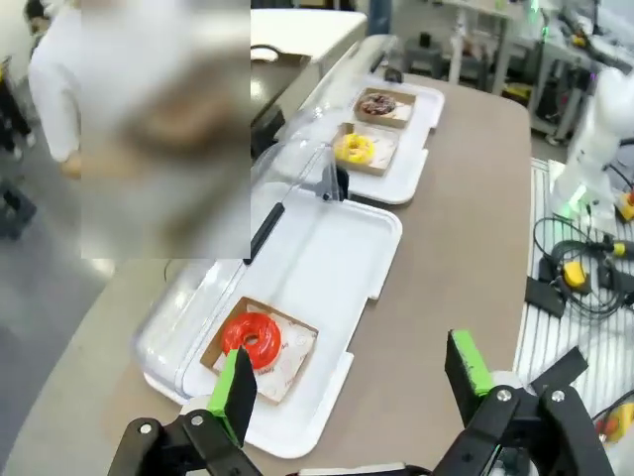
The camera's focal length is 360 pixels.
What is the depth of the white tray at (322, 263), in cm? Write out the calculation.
Physical span ~ 26.5 cm
Edge pixels: (209, 273), (348, 342)
Apparent span = sqrt((348 - 209)**2 + (342 - 273)**2) = 155 px
Distance from the camera = focal length * physical span / apparent span = 360 * 26.5 / 155 = 61.5 cm
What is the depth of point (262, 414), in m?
0.47
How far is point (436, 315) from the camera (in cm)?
58.8
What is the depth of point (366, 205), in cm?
70.0
